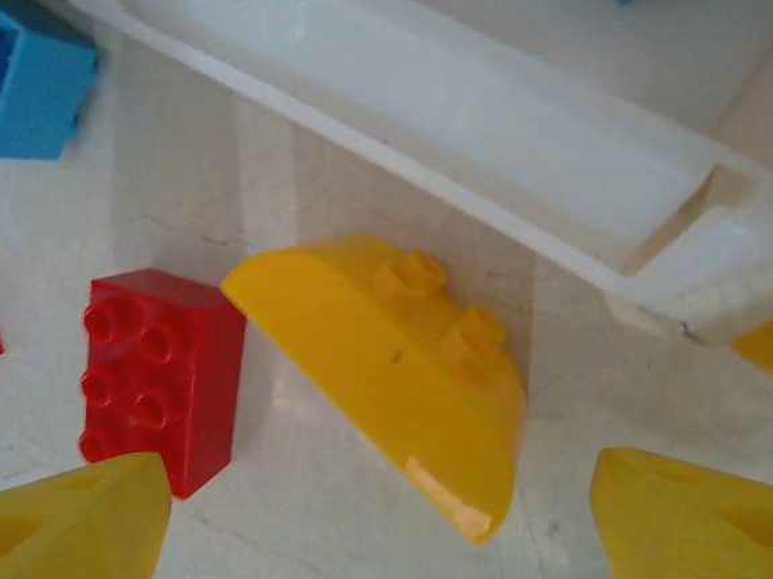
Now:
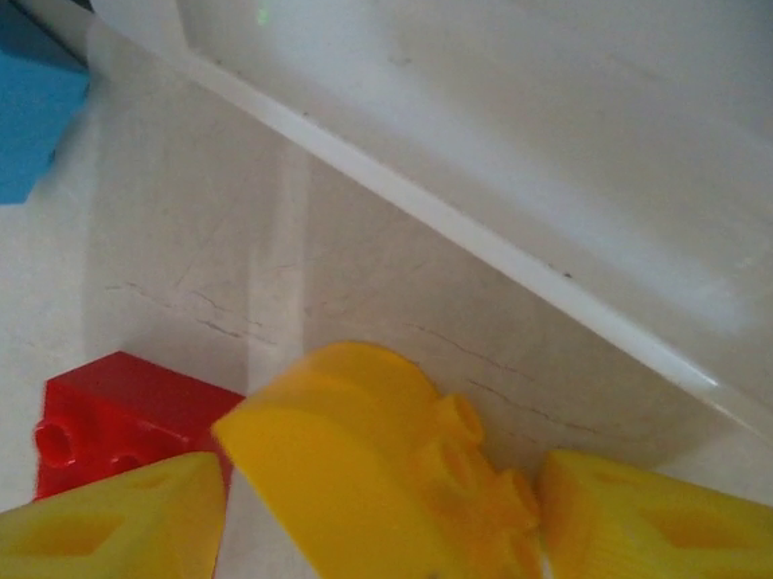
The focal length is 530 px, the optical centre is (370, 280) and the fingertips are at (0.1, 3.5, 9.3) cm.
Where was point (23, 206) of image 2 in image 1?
[57, 162]
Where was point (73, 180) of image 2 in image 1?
[93, 139]
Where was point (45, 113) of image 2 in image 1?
[65, 82]
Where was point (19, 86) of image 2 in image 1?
[43, 58]
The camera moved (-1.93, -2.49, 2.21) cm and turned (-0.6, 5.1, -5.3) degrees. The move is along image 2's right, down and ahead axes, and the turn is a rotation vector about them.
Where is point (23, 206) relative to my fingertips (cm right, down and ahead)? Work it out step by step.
Same point in image 1: (57, 162)
Lens distortion: small
Corrected for the turn = (57, 162) rotated by (0.6, -5.1, 5.3) degrees = (2, 117)
Shift in y = 117 - 206 = -89 px
Pixels from centre = 117 - 280 = -163 px
Depth = (focal length * move down - pixels from centre * move ahead) / shift = (530 * (-2.49) - (-163) * 2.21) / (-89) = (-1319.7 - (-360.23)) / (-89) = -959.47 / (-89) = 10.8 cm
Right of the camera = (x - centre x) * depth / focal length = (23 - 370) * 10.8 / 530 = -7.1 cm
Down from the camera = (y - centre y) * depth / focal length = (206 - 280) * 10.8 / 530 = -1.5 cm
From the fingertips = (right, down, depth) - fingertips = (-7.1, -1.5, 10.8) - (0.1, 3.5, 9.3) = (-7.2, -5.0, 1.5) cm
Would the fingertips close on that exact spot? no
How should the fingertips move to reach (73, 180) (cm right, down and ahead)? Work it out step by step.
Same point in image 1: (93, 139)
Lens distortion: small
Corrected for the turn = (93, 139) rotated by (0.6, -5.1, 5.3) degrees = (45, 97)
Shift in y = 97 - 180 = -83 px
Pixels from centre = 97 - 280 = -183 px
Depth = (focal length * move down - pixels from centre * move ahead) / shift = (530 * (-2.49) - (-183) * 2.21) / (-83) = (-1319.7 - (-404.43)) / (-83) = -915.27 / (-83) = 11.0 cm
Right of the camera = (x - centre x) * depth / focal length = (73 - 370) * 11.0 / 530 = -6.2 cm
Down from the camera = (y - centre y) * depth / focal length = (180 - 280) * 11.0 / 530 = -2.1 cm
From the fingertips = (right, down, depth) - fingertips = (-6.2, -2.1, 11.0) - (0.1, 3.5, 9.3) = (-6.3, -5.6, 1.7) cm
Would the fingertips close on that exact spot? no
